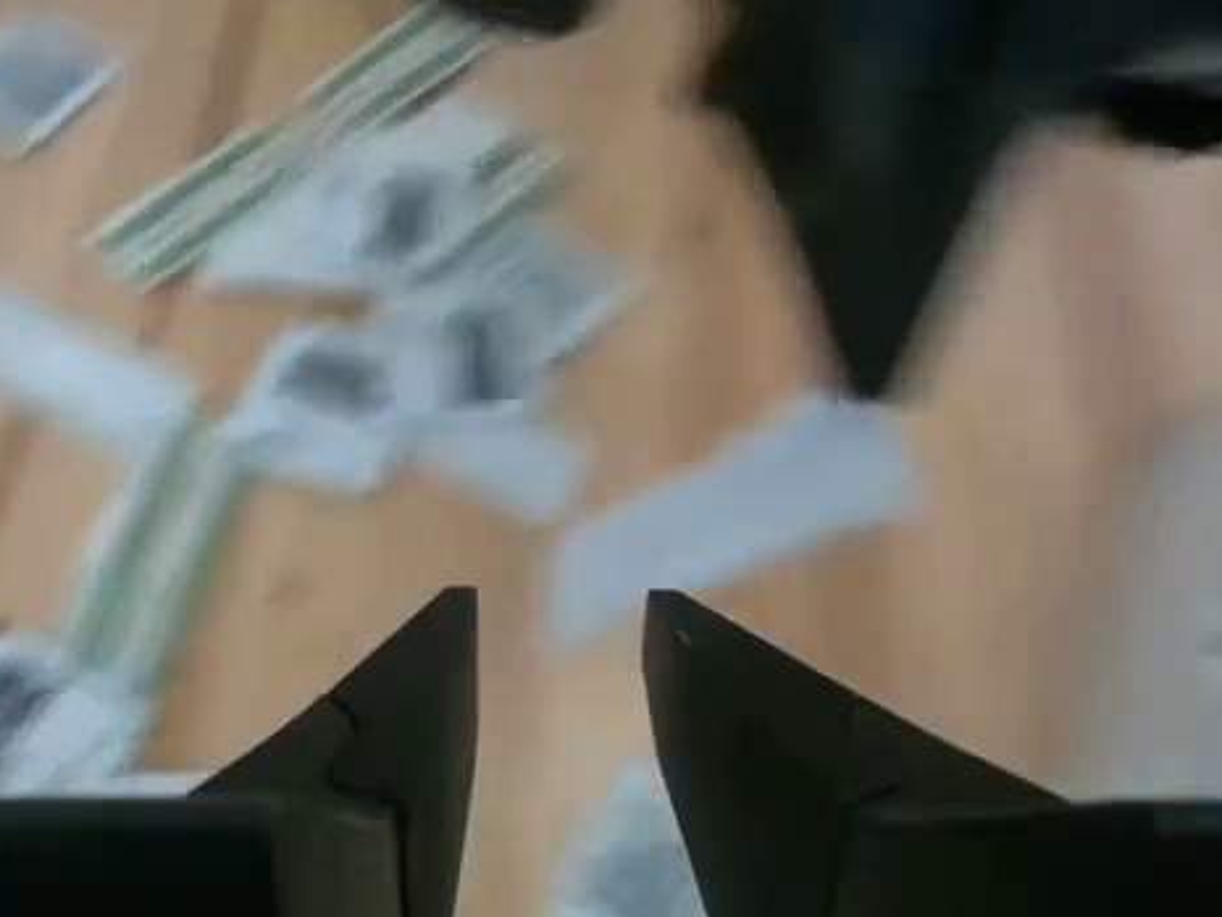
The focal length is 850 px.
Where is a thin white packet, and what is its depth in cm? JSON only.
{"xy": [3, 345], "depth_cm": 27.7}
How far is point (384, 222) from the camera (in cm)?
31.1
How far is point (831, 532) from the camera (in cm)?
28.8
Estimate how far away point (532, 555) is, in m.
0.272
